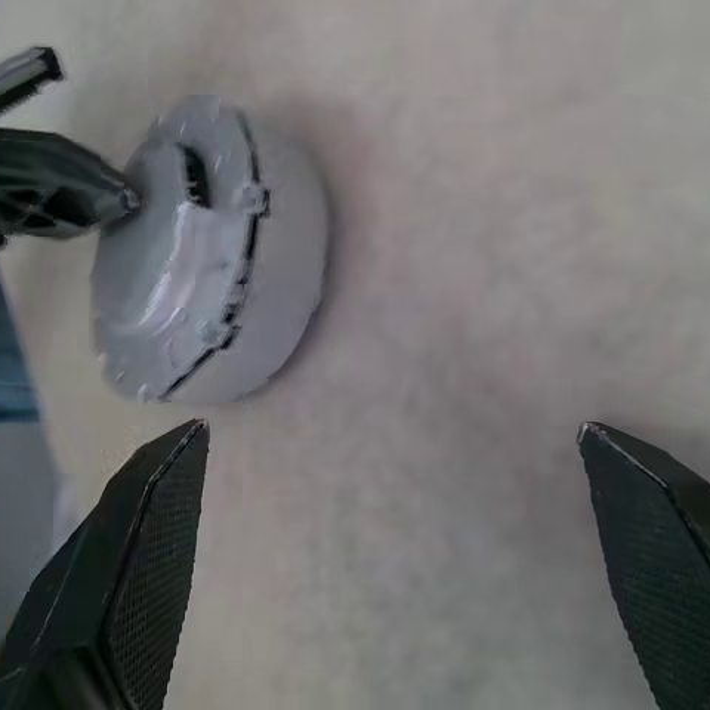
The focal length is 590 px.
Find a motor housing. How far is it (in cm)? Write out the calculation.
Position in the image: (284, 289)
Edges: (158, 402), (265, 126)
Span in the image = sqrt((265 - 158)^2 + (402 - 126)^2) = 296 px
Physical span: about 7.6 cm
Distance = focal length * physical span / span in the image = 590 * 7.6 / 296 = 15.1 cm
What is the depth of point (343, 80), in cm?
16.6
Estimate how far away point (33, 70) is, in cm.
18.6
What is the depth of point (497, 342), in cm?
12.0
